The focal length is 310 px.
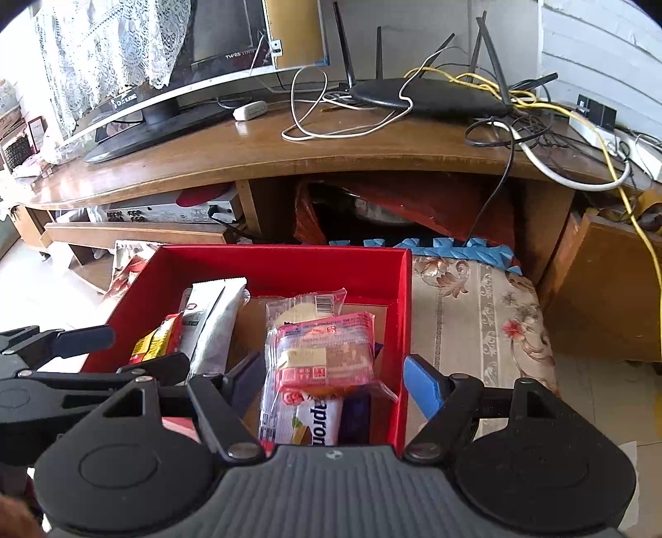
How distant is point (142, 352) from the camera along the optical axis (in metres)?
0.23

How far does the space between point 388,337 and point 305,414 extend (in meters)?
0.11

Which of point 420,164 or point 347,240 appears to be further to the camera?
point 347,240

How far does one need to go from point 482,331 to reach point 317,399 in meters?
0.18

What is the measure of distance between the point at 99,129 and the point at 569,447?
122.3 centimetres

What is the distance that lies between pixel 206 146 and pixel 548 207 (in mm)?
492

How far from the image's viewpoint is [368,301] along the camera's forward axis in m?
0.31

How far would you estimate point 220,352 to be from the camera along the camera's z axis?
0.24 meters

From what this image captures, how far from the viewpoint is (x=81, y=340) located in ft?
0.52

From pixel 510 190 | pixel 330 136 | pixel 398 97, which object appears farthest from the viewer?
pixel 510 190

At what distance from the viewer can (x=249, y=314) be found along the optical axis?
31.9cm

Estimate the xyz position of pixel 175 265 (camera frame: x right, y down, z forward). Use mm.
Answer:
(-188, -26, 331)

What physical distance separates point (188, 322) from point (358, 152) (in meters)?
0.23

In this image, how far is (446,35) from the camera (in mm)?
429

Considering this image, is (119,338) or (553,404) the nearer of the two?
(553,404)

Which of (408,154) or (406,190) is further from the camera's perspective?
(406,190)

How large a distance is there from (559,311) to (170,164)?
556 mm

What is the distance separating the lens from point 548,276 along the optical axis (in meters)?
0.38

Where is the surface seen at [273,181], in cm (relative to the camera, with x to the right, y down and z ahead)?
(-8.1, -13.9, 38.7)

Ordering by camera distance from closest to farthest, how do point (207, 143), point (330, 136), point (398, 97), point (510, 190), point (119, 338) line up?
1. point (119, 338)
2. point (330, 136)
3. point (398, 97)
4. point (207, 143)
5. point (510, 190)

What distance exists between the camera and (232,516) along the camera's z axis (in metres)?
0.04

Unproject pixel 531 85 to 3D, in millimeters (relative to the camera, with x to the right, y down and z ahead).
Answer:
(322, -331, 345)

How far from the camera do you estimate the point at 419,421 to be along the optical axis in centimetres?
22.7
